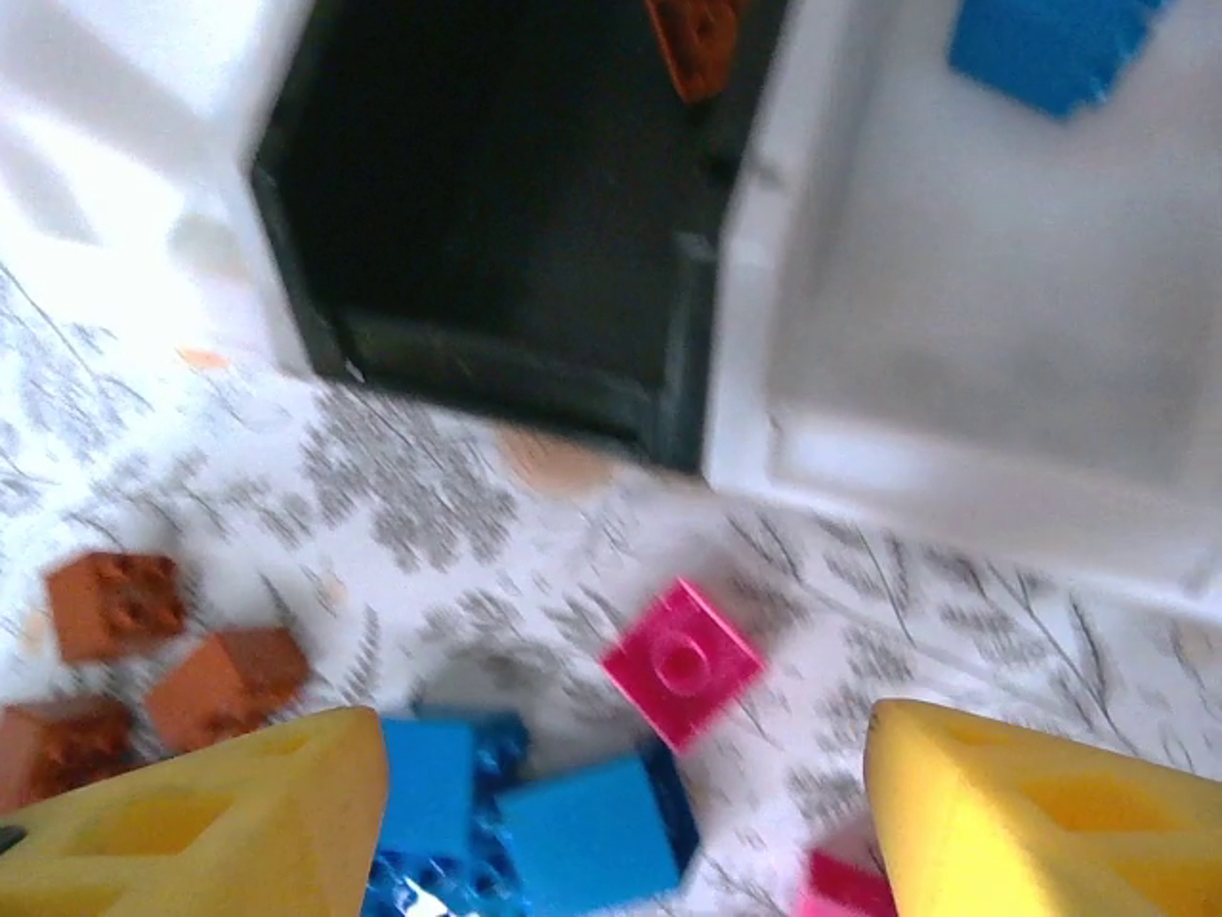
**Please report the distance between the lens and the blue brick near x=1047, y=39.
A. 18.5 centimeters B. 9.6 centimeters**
A. 18.5 centimeters

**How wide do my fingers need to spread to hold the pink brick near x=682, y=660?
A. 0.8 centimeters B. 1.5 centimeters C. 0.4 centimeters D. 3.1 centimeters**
D. 3.1 centimeters

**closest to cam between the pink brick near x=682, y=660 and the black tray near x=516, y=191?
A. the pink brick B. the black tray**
A. the pink brick

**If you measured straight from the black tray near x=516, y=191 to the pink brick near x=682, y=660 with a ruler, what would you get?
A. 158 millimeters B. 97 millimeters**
A. 158 millimeters

